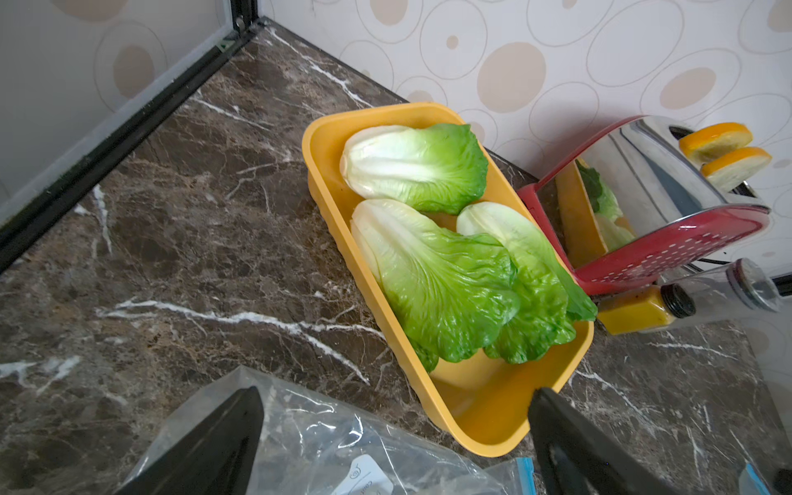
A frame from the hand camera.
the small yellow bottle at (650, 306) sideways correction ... Right: 35.0 centimeters.
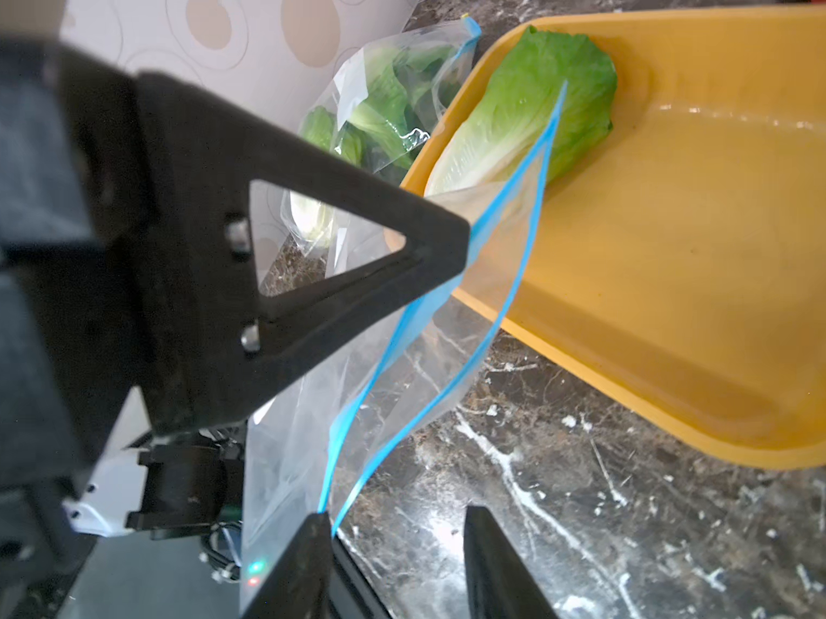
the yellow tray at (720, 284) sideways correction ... Right: 22.7 centimeters.
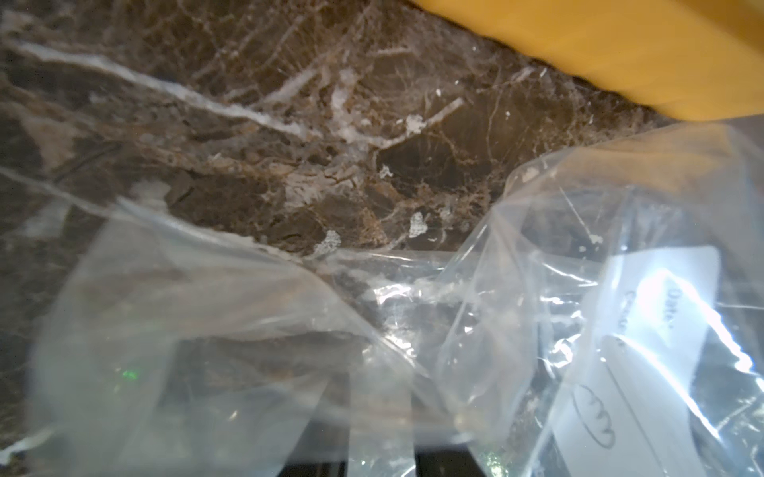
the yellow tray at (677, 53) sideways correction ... Right: 9.4 centimeters.
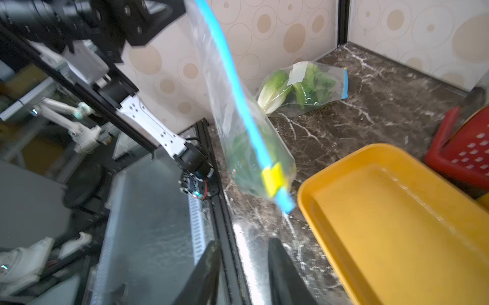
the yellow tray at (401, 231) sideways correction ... Right: 32.0 centimeters.
